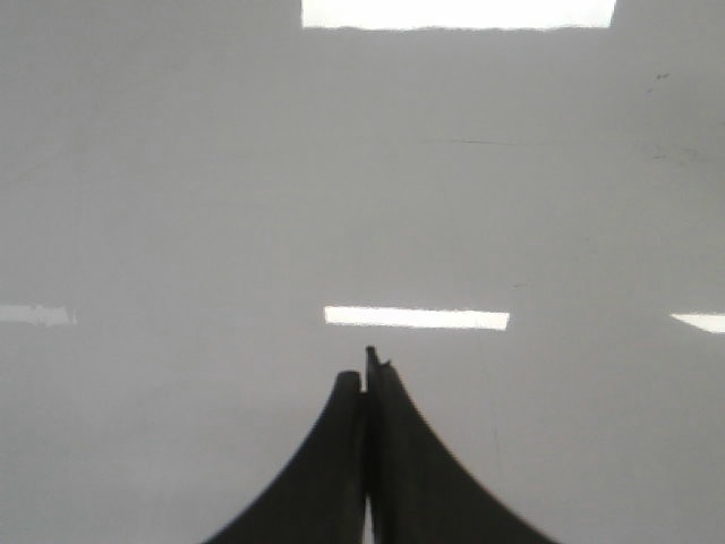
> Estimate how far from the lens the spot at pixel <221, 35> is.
By my estimate, the spot at pixel <221, 35> is 0.405m from the camera.
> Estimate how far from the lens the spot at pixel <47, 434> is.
By my estimate, the spot at pixel <47, 434> is 0.358m from the camera.
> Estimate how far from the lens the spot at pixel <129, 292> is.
By my estimate, the spot at pixel <129, 292> is 0.372m from the camera.
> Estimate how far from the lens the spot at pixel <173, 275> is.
By my estimate, the spot at pixel <173, 275> is 0.373m from the camera.
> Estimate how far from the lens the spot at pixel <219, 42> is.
By my estimate, the spot at pixel <219, 42> is 0.405m from the camera.
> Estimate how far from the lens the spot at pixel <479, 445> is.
By my estimate, the spot at pixel <479, 445> is 0.346m from the camera.
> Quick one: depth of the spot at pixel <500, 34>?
The spot at pixel <500, 34> appears at a camera distance of 0.397m.
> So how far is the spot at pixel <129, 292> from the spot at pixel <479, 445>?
Measured point to point, the spot at pixel <129, 292> and the spot at pixel <479, 445> are 0.246m apart.
